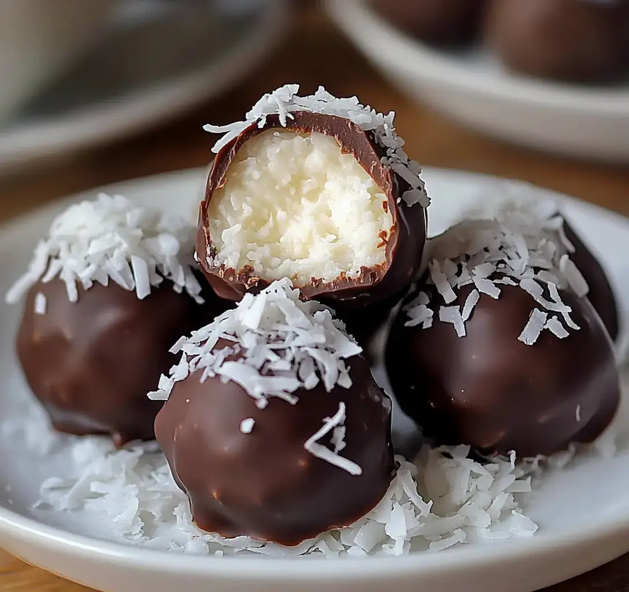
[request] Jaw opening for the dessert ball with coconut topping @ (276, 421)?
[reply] My estimate is 0.035 m.
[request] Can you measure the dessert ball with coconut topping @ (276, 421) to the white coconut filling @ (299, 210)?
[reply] Estimated: 0.036 m.
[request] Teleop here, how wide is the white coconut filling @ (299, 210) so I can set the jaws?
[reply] 0.028 m, roughly.
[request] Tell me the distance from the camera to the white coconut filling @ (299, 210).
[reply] Somewhere near 0.221 m.
